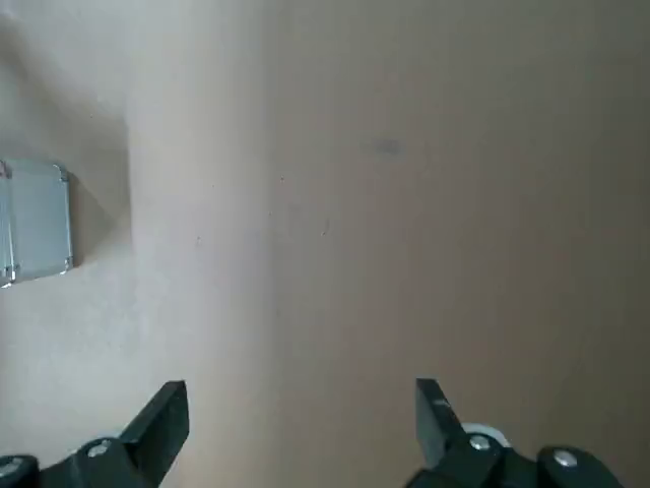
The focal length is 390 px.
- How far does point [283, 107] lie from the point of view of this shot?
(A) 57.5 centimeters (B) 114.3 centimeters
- A
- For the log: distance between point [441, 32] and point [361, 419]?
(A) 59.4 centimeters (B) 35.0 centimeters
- A
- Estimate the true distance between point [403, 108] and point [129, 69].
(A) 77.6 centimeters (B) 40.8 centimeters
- B
